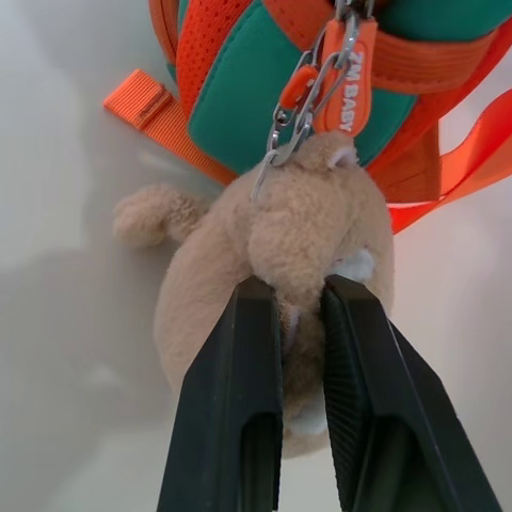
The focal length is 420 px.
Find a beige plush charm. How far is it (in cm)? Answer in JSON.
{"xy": [316, 223], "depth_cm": 8.8}
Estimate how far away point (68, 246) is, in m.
0.156
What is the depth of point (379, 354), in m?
0.067
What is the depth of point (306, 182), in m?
0.090
